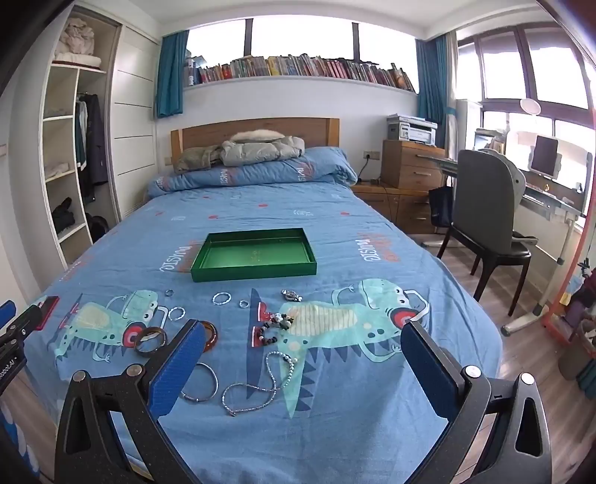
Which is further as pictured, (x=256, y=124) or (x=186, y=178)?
(x=256, y=124)

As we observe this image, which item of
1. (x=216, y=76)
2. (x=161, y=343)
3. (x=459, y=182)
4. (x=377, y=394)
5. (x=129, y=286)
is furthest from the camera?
(x=216, y=76)

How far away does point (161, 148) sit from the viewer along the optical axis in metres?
1.780

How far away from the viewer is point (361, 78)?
5.487ft

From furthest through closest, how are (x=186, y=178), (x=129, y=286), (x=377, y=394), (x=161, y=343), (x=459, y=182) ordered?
(x=186, y=178)
(x=459, y=182)
(x=129, y=286)
(x=161, y=343)
(x=377, y=394)

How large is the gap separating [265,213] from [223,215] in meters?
0.188

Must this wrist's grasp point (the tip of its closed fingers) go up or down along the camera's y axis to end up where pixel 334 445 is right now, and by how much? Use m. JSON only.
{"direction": "down", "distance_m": 0.204}

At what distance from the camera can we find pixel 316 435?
0.756ft

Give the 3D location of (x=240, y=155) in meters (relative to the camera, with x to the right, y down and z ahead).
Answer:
(-0.442, -0.686, 1.452)

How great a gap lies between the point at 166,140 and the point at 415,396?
2495mm

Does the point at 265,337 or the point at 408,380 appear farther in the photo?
the point at 265,337

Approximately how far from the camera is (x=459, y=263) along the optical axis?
1567mm

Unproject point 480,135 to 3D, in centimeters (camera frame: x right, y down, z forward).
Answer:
(153.3, -102.9, 134.1)

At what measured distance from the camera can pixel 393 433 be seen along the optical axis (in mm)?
213

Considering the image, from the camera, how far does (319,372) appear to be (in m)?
0.322

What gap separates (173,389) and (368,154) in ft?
7.600

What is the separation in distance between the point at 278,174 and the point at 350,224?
34.58 inches

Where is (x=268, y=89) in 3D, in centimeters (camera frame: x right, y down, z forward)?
(-31.8, -148.9, 166.7)

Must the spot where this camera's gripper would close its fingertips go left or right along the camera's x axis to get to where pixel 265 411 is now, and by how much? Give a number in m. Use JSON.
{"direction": "left", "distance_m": 0.054}

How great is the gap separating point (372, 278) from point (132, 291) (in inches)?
23.89

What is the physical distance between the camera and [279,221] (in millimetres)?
881

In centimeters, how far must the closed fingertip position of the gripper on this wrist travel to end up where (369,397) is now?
24.1

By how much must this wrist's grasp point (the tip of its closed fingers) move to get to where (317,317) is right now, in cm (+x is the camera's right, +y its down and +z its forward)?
(2.5, 8.4, 29.3)

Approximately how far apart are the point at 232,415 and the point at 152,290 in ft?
1.231

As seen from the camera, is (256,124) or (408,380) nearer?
(408,380)

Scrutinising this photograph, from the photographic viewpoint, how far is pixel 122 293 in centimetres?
45.3

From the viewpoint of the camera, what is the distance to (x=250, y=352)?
0.348m
